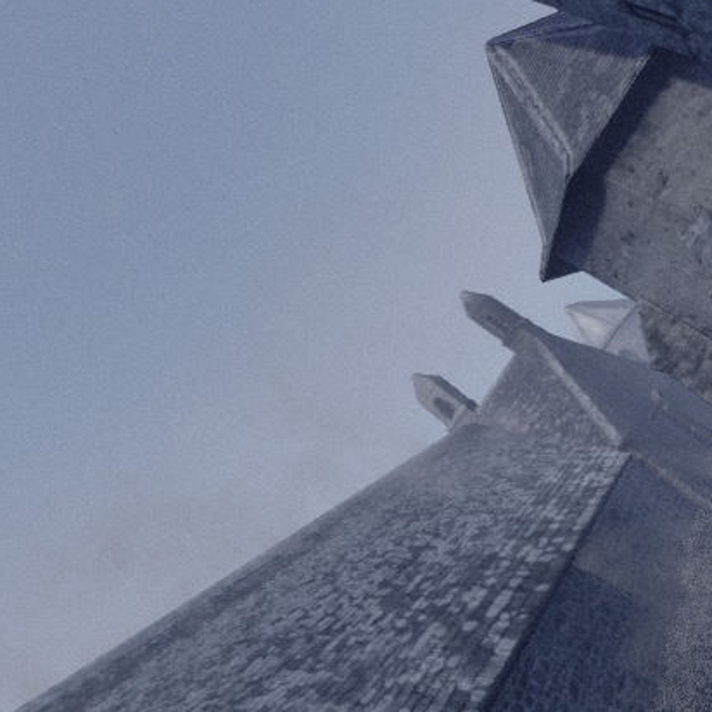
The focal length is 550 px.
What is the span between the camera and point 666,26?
323 inches

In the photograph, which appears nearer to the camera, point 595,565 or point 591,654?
point 591,654

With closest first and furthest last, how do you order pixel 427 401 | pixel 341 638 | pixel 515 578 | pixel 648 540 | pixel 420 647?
pixel 420 647
pixel 341 638
pixel 515 578
pixel 648 540
pixel 427 401

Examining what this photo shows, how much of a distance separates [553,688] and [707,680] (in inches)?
98.6

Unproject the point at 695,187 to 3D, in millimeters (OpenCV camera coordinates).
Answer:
(6059, -3082, 10232)

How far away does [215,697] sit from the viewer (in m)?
11.3

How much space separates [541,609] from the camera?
11894mm

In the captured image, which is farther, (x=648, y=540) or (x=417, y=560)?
(x=648, y=540)

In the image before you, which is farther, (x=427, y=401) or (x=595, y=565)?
(x=427, y=401)

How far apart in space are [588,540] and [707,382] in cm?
520

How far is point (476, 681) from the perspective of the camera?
9981 mm

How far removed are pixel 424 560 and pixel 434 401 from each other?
678 inches

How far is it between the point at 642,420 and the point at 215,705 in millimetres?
19482

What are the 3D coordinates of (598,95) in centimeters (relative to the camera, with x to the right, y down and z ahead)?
(471, -514, 1085)

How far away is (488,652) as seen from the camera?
1073cm

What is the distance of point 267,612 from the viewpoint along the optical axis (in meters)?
14.5

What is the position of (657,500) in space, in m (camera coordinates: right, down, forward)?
(9.49, 4.48, 18.81)

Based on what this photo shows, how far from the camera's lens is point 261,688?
36.8ft

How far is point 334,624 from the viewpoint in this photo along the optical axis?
1302cm

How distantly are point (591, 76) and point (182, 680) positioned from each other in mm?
15179

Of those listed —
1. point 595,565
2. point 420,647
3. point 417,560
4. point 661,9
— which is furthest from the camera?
point 417,560

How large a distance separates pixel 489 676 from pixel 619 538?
7555mm

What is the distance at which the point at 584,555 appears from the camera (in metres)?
14.5
